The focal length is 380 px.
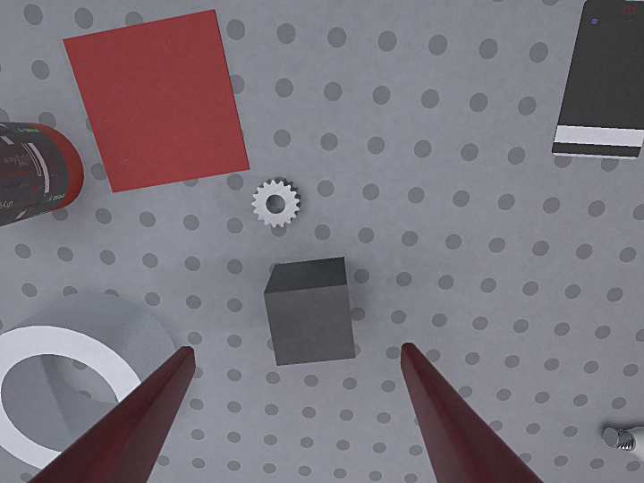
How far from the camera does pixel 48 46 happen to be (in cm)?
22.4

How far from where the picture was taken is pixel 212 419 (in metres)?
0.300

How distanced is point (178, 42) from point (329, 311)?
180mm

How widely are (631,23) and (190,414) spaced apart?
39.2cm

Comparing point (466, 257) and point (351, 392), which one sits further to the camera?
point (351, 392)

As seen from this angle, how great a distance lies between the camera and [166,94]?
22.8 cm

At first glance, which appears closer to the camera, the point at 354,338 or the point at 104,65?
the point at 104,65

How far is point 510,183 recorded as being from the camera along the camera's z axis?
24.2 centimetres

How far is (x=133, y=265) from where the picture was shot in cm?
26.3

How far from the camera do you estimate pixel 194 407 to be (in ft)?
0.975

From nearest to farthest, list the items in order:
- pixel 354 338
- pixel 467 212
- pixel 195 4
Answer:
pixel 195 4 → pixel 467 212 → pixel 354 338

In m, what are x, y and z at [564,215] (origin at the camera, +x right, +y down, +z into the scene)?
(0.159, -0.017, 0.247)

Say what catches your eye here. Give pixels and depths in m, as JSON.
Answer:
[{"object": "tile", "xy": [159, 101], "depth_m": 0.229}, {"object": "cube", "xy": [309, 311], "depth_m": 0.218}, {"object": "bulb", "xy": [626, 440], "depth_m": 0.277}, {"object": "card", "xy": [605, 84], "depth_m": 0.223}, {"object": "gear", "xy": [273, 211], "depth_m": 0.238}]

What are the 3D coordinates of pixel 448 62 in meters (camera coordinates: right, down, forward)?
(0.075, -0.106, 0.222)

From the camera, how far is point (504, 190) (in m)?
0.243

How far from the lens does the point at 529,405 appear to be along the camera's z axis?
29.1 cm

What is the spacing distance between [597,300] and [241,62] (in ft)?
0.936

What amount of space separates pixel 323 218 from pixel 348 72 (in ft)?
0.299
